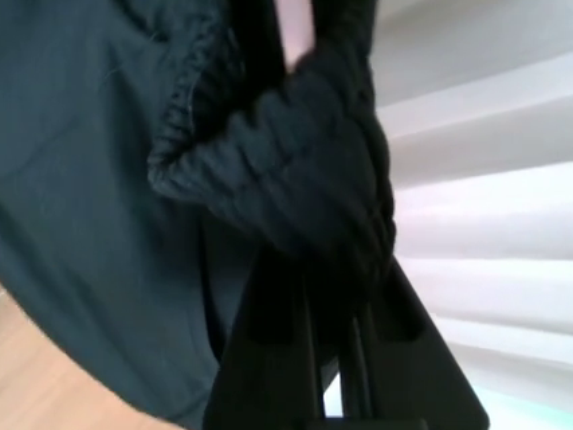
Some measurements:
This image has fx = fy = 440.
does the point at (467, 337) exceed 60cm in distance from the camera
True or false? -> true
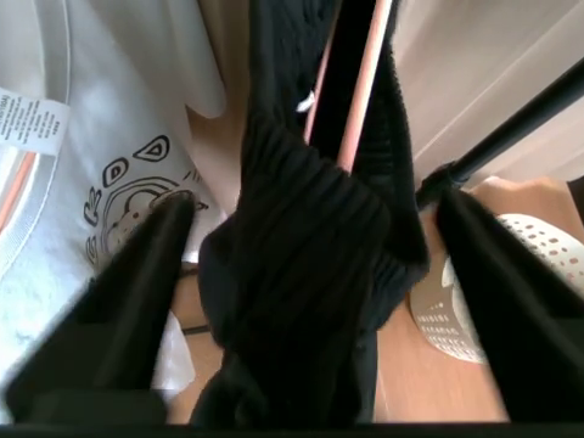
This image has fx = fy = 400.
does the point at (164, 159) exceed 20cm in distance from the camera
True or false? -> true
